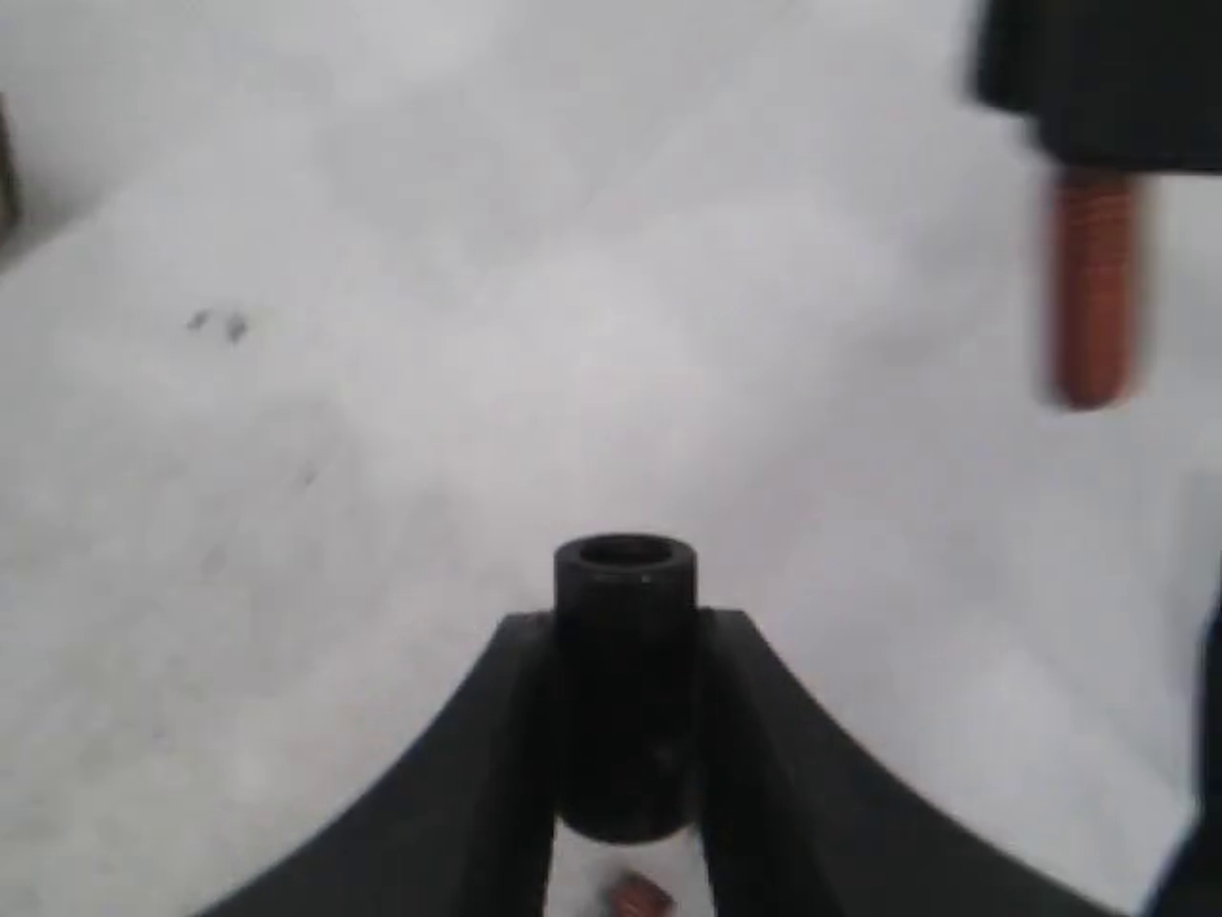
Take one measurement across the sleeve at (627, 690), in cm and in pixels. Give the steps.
Actual size ≈ 3.7 cm
Opposite edges: (627, 533), (627, 843)
Size in the image = 843 - 533 = 310 px
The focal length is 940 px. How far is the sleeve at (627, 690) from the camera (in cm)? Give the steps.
Depth = focal length * actual size / size in the image = 940 * 3.7 / 310 = 11.2 cm
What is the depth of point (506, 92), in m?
0.367
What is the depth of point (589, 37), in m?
0.395
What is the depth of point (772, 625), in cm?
32.9
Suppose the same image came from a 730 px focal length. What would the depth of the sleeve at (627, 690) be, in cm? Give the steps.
Depth = focal length * actual size / size in the image = 730 * 3.7 / 310 = 8.7 cm
